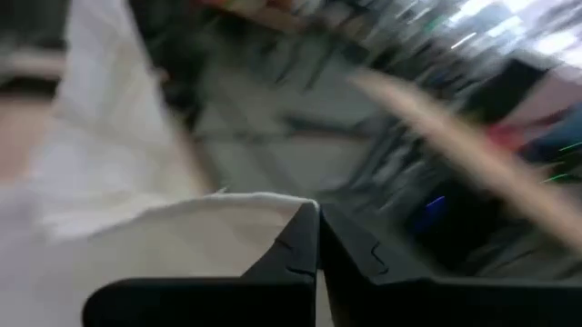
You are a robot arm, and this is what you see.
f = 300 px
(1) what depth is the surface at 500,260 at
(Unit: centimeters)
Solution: About 213.5 cm.
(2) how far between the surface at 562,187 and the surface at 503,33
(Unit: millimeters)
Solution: Around 1992 mm, point to point.
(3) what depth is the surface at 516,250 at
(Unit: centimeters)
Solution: About 205.5 cm from the camera.
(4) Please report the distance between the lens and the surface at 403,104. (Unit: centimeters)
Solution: About 194.4 cm from the camera.
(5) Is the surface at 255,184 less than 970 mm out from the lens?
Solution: no
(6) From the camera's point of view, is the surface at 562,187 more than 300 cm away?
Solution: no
